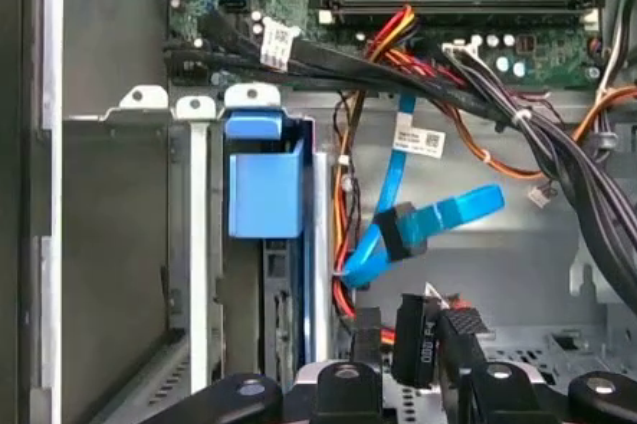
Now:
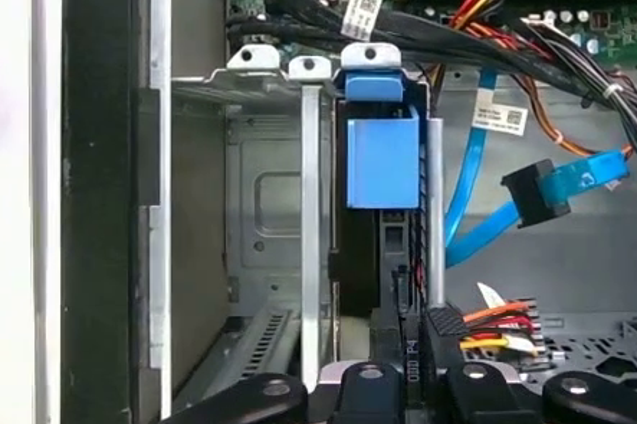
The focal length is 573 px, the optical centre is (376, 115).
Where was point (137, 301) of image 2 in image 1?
[27, 326]
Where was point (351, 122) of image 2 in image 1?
[233, 158]
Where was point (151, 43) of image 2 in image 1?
[43, 87]
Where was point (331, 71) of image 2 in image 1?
[215, 110]
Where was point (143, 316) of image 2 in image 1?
[34, 340]
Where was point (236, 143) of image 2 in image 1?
[179, 161]
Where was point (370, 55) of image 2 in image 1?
[252, 95]
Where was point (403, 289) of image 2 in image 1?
[284, 313]
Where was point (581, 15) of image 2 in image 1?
[507, 39]
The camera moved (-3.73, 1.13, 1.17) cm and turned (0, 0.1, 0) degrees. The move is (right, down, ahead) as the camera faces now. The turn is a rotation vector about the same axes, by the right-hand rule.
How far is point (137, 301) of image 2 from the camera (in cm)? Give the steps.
Same point in image 1: (27, 326)
Lens distortion: small
With the camera's turn undone = (27, 326) rotated by (0, -0.1, 0) degrees = (26, 326)
Parallax in x = 26 − 137 = -111 px
Pixels from centre = 26 − 376 = -350 px
Depth = (focal length × move right − pixels from centre × move ahead) ÷ parallax = (573 × (-3.73) − (-350) × 1.17) ÷ (-111) = (-2137.29 − (-409.5)) ÷ (-111) = -1727.79 ÷ (-111) = 15.6 cm
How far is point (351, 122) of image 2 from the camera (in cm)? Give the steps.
Same point in image 1: (233, 158)
Lens distortion: small
With the camera's turn undone = (233, 158) rotated by (0, -0.1, 0) degrees = (232, 158)
Parallax in x = 232 − 351 = -119 px
Pixels from centre = 232 − 376 = -144 px
Depth = (focal length × move right − pixels from centre × move ahead) ÷ parallax = (573 × (-3.73) − (-144) × 1.17) ÷ (-119) = (-2137.29 − (-168.48)) ÷ (-119) = -1968.81 ÷ (-119) = 16.5 cm
